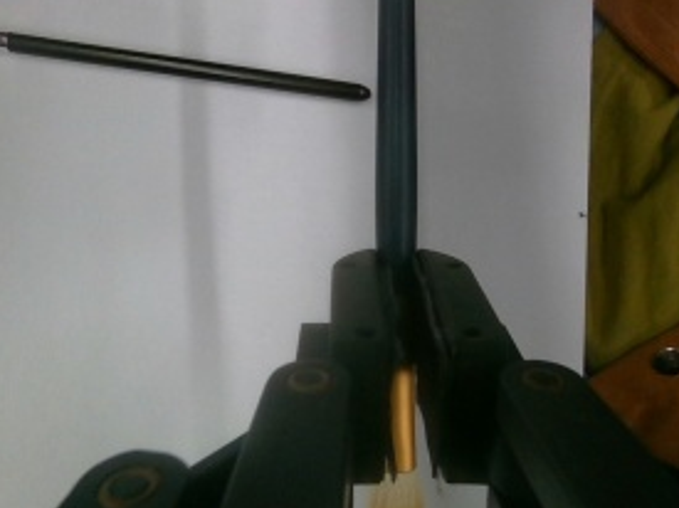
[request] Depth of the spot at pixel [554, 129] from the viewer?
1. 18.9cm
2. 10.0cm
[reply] 1. 18.9cm
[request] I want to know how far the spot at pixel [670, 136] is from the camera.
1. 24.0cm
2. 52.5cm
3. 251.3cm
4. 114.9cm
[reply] 1. 24.0cm
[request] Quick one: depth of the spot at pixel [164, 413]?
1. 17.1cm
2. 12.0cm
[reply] 1. 17.1cm
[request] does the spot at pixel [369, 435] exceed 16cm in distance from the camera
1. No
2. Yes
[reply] 1. No
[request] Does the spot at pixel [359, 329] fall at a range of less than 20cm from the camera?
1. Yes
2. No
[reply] 1. Yes
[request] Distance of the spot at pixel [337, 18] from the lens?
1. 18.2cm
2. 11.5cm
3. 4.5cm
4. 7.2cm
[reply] 1. 18.2cm
